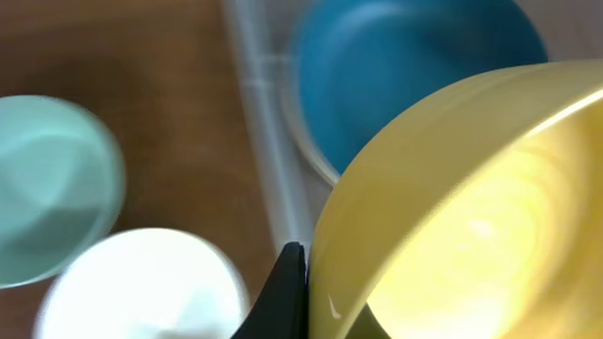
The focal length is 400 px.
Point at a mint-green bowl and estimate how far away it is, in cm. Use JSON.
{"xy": [25, 164], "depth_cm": 29.6}
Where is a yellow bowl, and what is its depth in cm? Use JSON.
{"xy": [510, 229], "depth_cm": 11.7}
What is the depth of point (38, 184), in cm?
29.5
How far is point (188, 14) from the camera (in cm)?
35.2
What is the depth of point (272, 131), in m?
0.338
